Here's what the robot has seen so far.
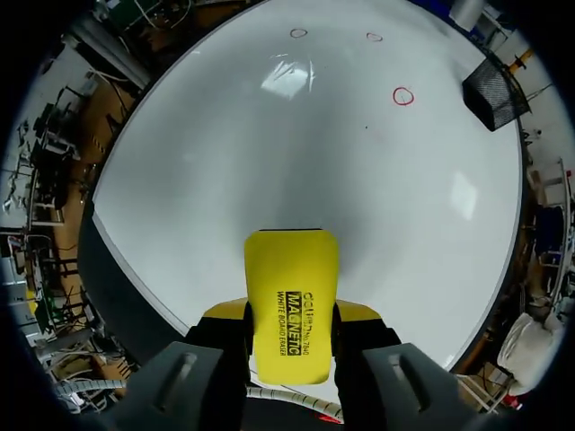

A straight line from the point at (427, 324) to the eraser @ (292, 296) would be 167 mm long.
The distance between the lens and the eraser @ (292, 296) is 86 mm.
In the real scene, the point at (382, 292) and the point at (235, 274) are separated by 128 mm, point to point.
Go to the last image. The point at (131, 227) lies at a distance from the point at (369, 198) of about 254 mm.
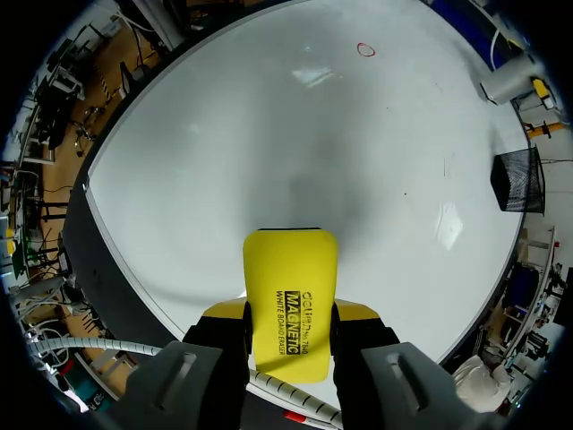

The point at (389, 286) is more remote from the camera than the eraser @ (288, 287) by 70 mm.
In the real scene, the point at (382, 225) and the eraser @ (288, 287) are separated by 109 mm, point to point.
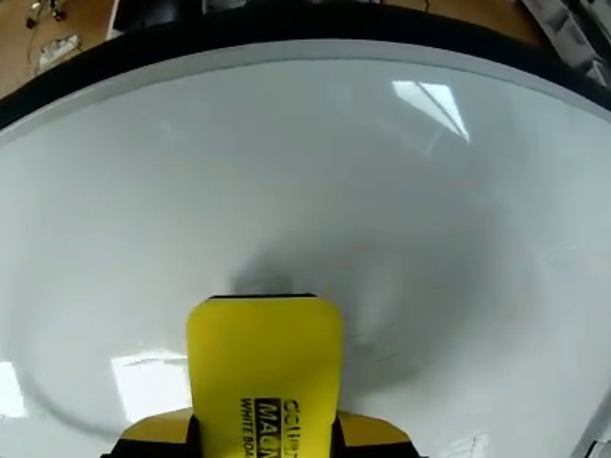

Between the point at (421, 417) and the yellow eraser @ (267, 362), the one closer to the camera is the yellow eraser @ (267, 362).
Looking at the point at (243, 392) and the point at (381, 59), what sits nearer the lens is the point at (243, 392).
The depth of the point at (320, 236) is 139 mm.
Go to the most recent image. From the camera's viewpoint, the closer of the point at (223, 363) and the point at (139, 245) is the point at (223, 363).
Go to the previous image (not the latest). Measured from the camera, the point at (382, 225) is 154 mm away.
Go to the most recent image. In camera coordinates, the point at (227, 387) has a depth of 77 mm.
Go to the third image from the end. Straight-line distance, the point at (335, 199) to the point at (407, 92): 160 mm.
